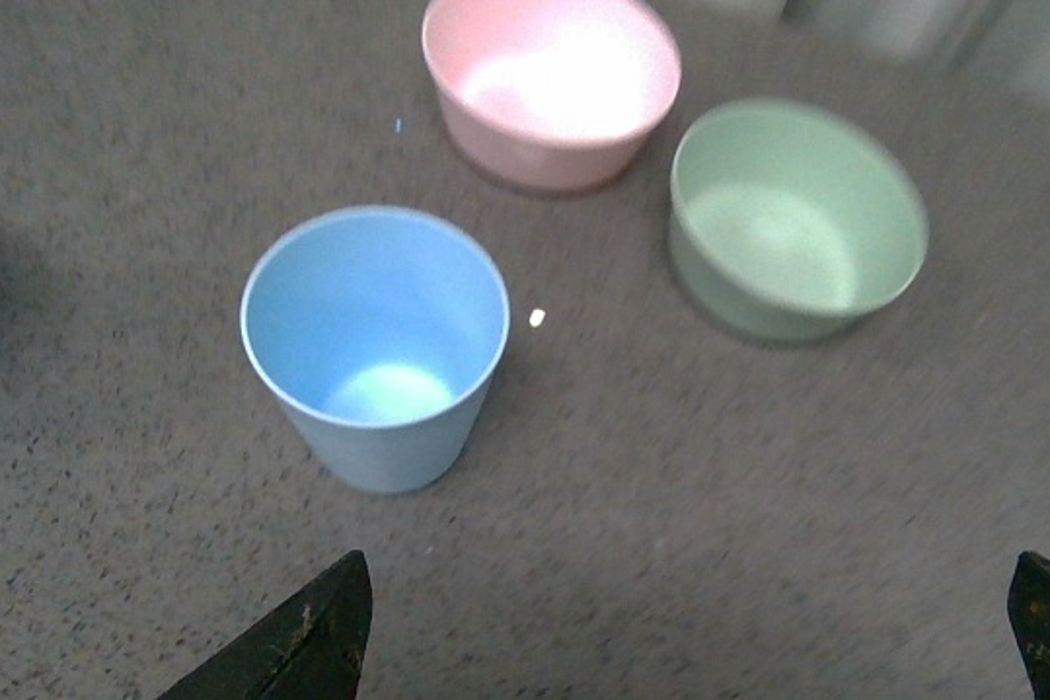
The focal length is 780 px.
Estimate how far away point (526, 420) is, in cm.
31.3
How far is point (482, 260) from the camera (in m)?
0.25
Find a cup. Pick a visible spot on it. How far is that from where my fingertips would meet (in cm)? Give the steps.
Where the fingertips would meet: at (673, 574), depth ≈ 10.0 cm
Cup: at (375, 316), depth ≈ 27.6 cm
Forward = object depth - fingertip depth = 27.6 - 10.0 = 17.6 cm
Right of the fingertips ≈ -9.3 cm
Down from the fingertips ≈ -5.2 cm
Distance = √(forward² + right² + down²) = √(17.6² + (-9.3)² + (-5.2)²) = 20.6 cm
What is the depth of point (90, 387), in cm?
28.4
